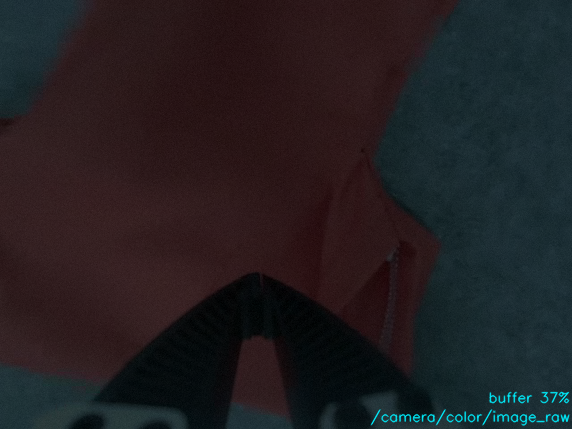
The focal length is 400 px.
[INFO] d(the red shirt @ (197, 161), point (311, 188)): 0.045 m
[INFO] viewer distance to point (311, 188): 0.157 m
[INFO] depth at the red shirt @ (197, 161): 0.156 m
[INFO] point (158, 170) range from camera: 0.157 m
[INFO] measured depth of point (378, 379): 0.085 m
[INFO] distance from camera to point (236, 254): 0.162 m
